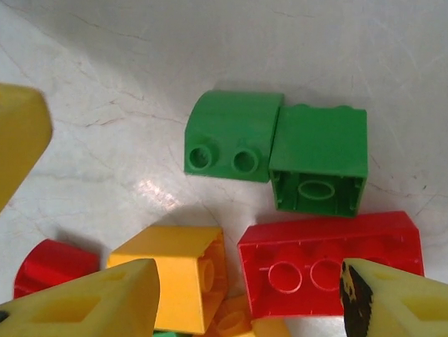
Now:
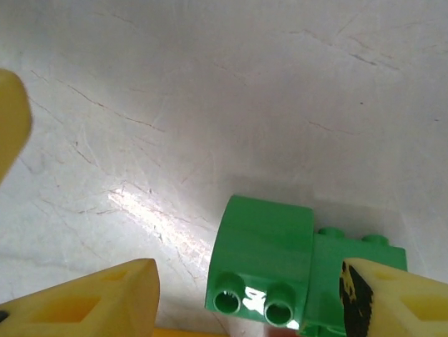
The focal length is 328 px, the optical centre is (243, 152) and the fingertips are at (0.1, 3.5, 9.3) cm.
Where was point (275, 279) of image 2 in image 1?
[241, 134]
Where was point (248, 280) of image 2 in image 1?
[218, 139]
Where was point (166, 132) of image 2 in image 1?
[152, 41]
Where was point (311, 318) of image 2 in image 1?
[275, 165]
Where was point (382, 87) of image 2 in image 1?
out of view
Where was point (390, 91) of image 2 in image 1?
out of view
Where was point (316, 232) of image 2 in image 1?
[285, 105]
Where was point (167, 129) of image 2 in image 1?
[153, 39]
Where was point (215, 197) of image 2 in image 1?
[197, 94]
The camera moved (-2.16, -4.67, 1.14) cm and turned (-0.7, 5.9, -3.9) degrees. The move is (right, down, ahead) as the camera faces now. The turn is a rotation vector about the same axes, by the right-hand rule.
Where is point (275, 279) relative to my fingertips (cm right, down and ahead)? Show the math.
Same point in image 1: (241, 134)
Lens distortion: small
With the camera's turn undone = (241, 134) rotated by (0.7, -5.9, 3.9) degrees = (208, 129)
Disparity in y = 129 - 279 = -150 px
Pixels from centre = 129 - 152 = -23 px
Depth = (focal length × move down - pixels from centre × move ahead) / disparity = (328 × (-4.67) - (-23) × 1.14) / (-150) = (-1531.76 - (-26.22)) / (-150) = -1505.54 / (-150) = 10.0 cm
Right of the camera = (x - centre x) × depth / focal length = (275 - 243) × 10.0 / 328 = 1.0 cm
Down from the camera = (y - centre y) × depth / focal length = (279 - 152) × 10.0 / 328 = 3.9 cm
From the fingertips = (right, down, depth) - fingertips = (1.0, 3.9, 10.0) - (0.1, 3.5, 9.3) = (0.9, 0.4, 0.7) cm
Between the fingers? yes
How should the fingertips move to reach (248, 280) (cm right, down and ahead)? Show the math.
Same point in image 1: (218, 139)
Lens distortion: small
With the camera's turn undone = (218, 139) rotated by (0.7, -5.9, 3.9) degrees = (185, 132)
Disparity in y = 132 - 280 = -148 px
Pixels from centre = 132 - 152 = -20 px
Depth = (focal length × move down - pixels from centre × move ahead) / disparity = (328 × (-4.67) - (-20) × 1.14) / (-148) = (-1531.76 - (-22.8)) / (-148) = -1508.96 / (-148) = 10.2 cm
Right of the camera = (x - centre x) × depth / focal length = (248 - 243) × 10.2 / 328 = 0.2 cm
Down from the camera = (y - centre y) × depth / focal length = (280 - 152) × 10.2 / 328 = 4.0 cm
From the fingertips = (right, down, depth) - fingertips = (0.2, 4.0, 10.2) - (0.1, 3.5, 9.3) = (0.1, 0.5, 0.9) cm
Between the fingers? maybe
